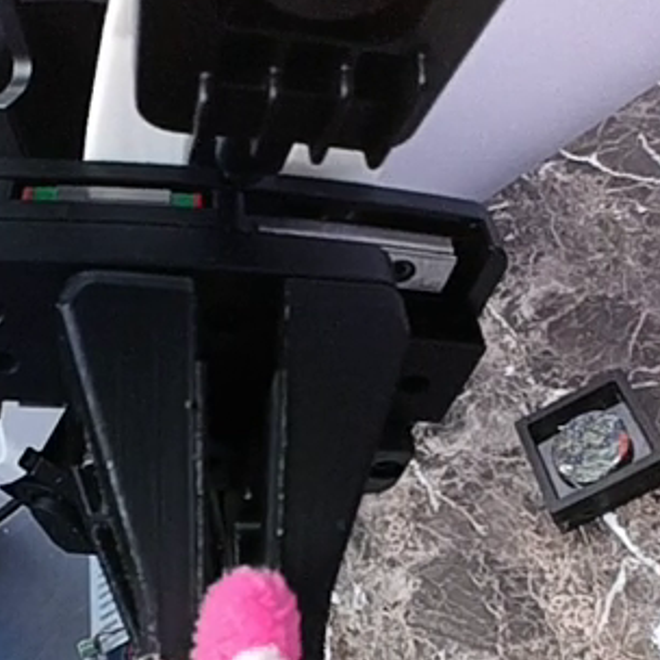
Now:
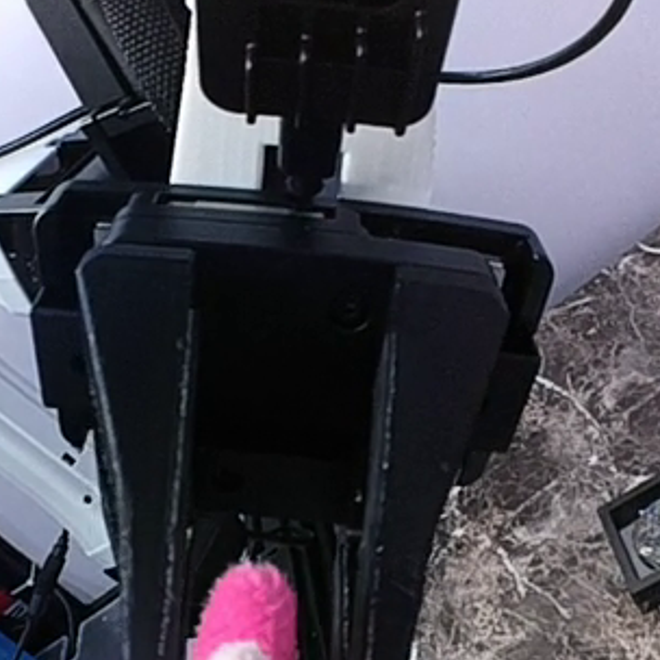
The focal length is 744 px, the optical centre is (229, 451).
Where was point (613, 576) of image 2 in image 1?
[531, 492]
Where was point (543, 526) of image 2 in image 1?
[457, 437]
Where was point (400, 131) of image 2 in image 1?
moved
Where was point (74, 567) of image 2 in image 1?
out of view
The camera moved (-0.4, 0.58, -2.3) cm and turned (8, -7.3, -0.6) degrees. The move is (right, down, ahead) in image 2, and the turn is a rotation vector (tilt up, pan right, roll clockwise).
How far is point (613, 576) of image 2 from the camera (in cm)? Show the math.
In image 1: (531, 492)
Lens distortion: too large to triangulate
Depth by eye ≈ 37.4 cm
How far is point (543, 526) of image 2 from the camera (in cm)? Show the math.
In image 1: (457, 437)
Lens distortion: too large to triangulate
Depth by eye ≈ 43.8 cm
